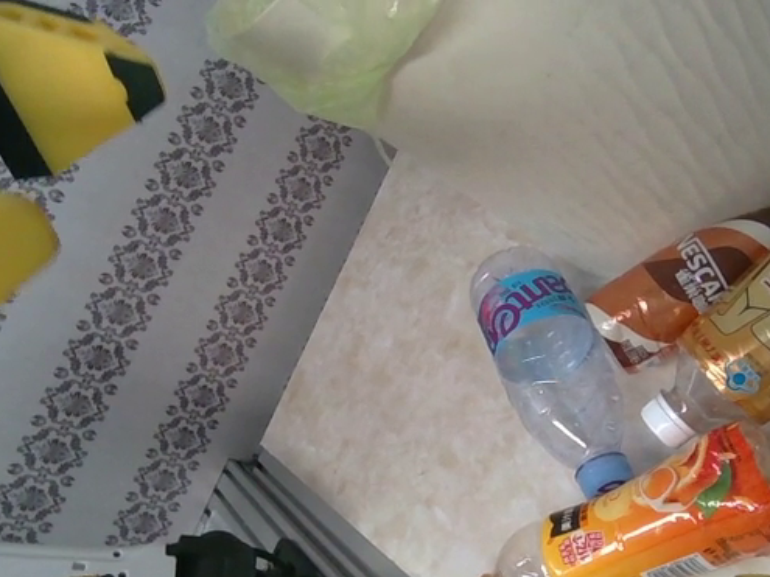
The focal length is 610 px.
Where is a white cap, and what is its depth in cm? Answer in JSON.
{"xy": [658, 414], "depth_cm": 33.8}
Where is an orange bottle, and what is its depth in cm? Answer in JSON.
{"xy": [721, 504], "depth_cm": 28.2}
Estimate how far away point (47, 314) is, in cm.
66.8
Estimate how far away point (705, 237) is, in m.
0.345
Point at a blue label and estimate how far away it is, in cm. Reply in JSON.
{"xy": [528, 297], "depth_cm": 41.6}
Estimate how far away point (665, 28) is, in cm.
27.6
